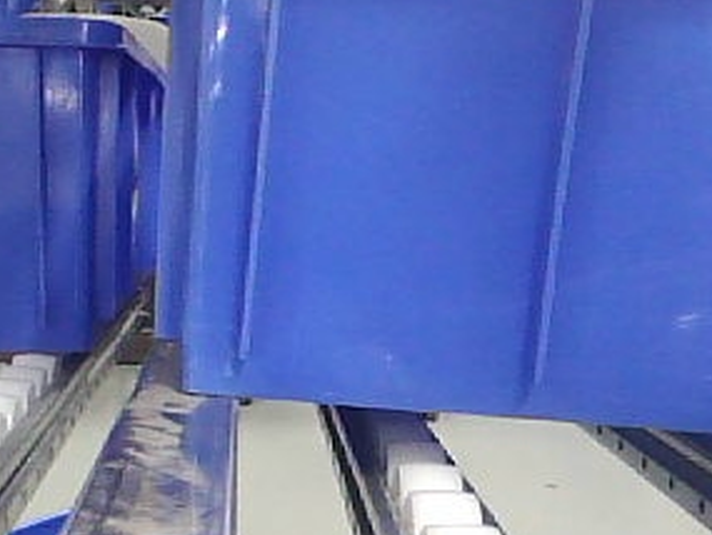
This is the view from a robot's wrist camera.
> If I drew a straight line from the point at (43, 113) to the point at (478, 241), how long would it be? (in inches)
approximately 11.1 in
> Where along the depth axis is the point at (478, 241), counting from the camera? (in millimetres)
approximately 420 mm
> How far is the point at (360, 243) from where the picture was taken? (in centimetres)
approximately 41.4 cm
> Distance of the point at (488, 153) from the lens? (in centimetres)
approximately 41.5 cm
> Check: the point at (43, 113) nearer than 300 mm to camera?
no
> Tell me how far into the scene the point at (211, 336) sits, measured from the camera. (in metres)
approximately 0.411 m
